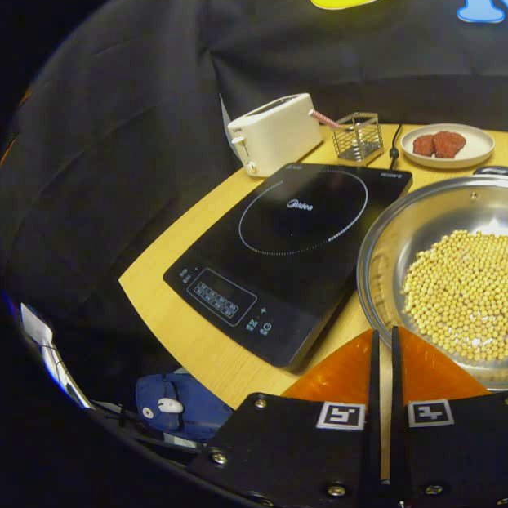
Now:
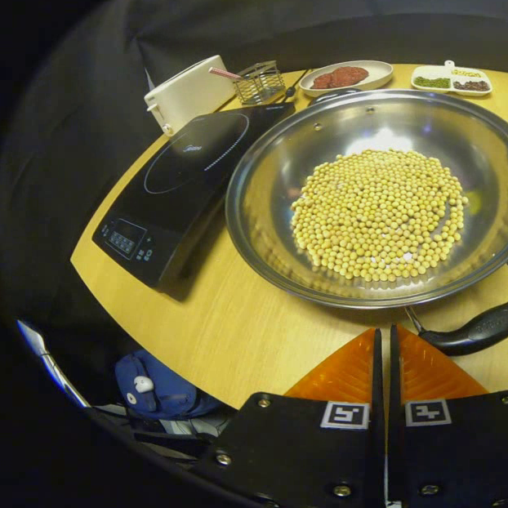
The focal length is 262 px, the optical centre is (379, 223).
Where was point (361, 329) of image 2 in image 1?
hidden
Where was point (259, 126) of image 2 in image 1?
[379, 196]
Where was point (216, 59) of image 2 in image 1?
[306, 98]
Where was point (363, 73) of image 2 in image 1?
[462, 141]
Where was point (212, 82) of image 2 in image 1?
[300, 122]
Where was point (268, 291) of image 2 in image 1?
hidden
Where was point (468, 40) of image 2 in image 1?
out of view
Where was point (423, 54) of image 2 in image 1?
out of view
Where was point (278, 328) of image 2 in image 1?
hidden
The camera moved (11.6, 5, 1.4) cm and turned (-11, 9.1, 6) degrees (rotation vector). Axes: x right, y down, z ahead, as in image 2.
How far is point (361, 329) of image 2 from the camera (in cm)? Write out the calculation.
In image 1: hidden, so can't triangulate
Depth ≈ 19.2 cm
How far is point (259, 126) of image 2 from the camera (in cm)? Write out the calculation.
In image 1: (379, 196)
Lens distortion: too large to triangulate
Depth ≈ 32.4 cm
